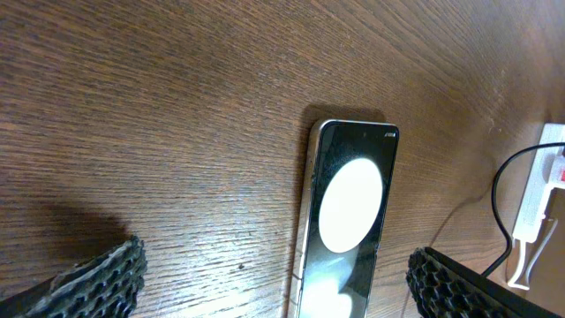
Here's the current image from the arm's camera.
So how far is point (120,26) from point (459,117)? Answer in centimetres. approx. 27.1 cm
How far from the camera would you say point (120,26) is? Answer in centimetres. approx. 8.6 cm
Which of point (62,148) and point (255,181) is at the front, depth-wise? point (62,148)
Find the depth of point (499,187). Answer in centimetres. approx. 38.6 cm
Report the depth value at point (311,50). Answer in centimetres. approx. 13.5 cm
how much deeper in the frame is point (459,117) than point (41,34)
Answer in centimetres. approx. 18.2 cm
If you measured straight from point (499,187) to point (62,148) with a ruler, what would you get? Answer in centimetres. approx. 47.1 cm
